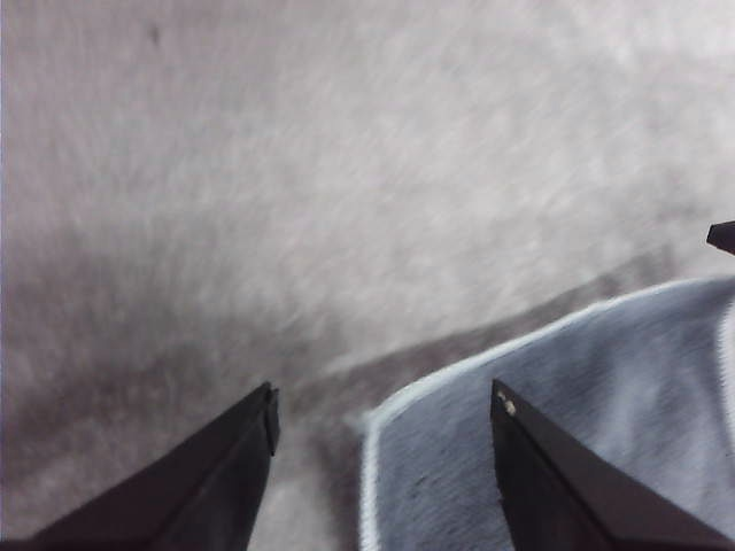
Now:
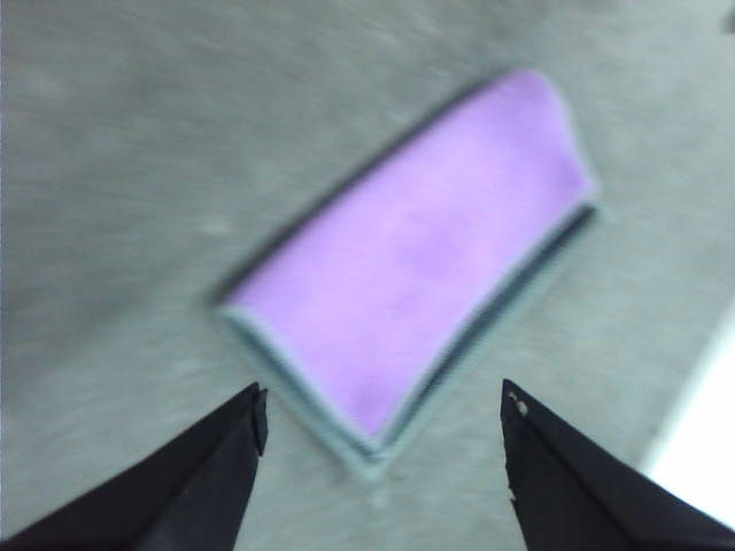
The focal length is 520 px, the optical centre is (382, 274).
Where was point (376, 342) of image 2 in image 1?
out of view
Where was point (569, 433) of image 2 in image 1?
on the gripper
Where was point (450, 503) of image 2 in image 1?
out of view
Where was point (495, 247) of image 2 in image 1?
out of view
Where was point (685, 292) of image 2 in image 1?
out of view
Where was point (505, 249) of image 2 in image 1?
out of view
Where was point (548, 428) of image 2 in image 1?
on the gripper
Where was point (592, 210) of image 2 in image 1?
out of view
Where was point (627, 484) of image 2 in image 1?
on the gripper
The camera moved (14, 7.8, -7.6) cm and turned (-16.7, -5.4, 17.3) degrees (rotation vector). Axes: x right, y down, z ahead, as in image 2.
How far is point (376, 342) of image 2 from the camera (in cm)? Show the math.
Same point in image 1: out of view, so can't triangulate
Depth ≈ 27.4 cm
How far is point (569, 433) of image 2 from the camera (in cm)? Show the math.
Same point in image 1: it moves with the camera, so can't triangulate
Depth ≈ 10.0 cm
